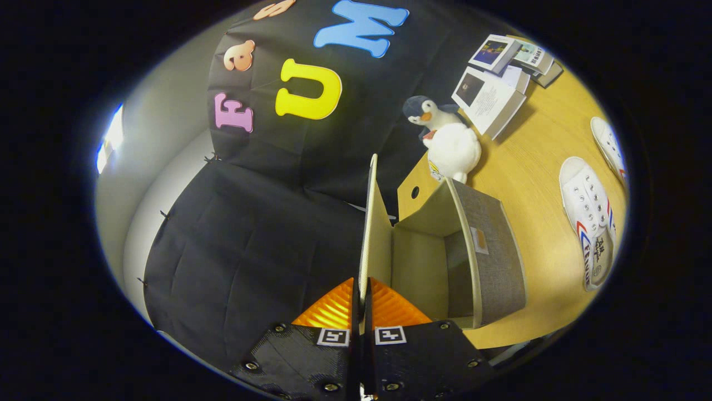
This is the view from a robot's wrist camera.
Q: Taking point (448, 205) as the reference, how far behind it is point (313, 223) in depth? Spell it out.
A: Twenty-seven inches
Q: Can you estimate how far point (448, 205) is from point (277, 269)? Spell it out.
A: Thirty-three inches
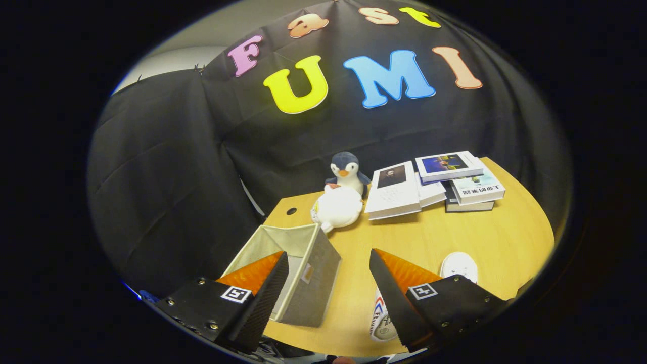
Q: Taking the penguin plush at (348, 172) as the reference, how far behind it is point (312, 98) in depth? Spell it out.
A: Four inches
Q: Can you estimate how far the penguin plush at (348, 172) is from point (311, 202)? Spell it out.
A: Thirteen inches
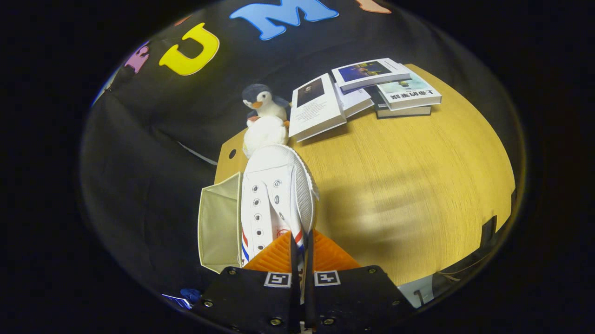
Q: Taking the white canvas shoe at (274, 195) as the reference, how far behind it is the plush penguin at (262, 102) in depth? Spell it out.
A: Eleven inches
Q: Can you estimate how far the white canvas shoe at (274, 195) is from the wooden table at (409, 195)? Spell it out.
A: Eleven inches
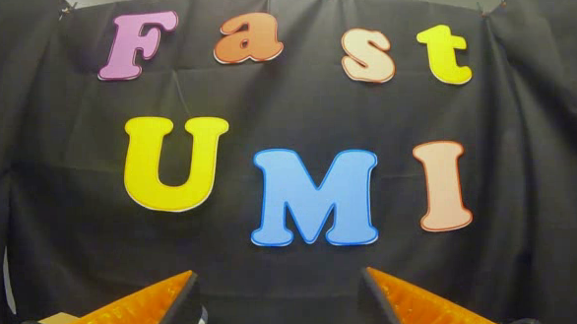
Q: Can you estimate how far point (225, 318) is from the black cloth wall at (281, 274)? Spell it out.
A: Nine inches
